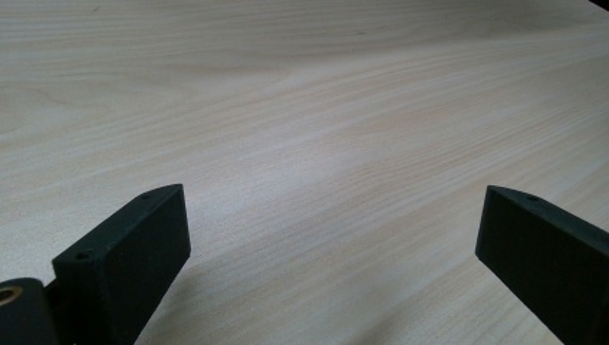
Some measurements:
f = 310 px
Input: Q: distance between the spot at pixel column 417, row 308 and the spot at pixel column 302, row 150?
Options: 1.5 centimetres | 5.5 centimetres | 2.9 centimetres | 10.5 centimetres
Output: 10.5 centimetres
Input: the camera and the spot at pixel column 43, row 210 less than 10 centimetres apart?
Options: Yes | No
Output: No
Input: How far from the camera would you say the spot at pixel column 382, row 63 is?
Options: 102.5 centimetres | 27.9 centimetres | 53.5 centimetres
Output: 27.9 centimetres
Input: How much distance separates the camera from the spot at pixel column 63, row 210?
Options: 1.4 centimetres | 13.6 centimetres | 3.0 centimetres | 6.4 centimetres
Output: 13.6 centimetres
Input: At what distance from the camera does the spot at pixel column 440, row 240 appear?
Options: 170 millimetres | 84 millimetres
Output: 170 millimetres
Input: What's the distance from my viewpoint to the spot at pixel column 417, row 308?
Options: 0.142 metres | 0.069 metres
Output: 0.142 metres
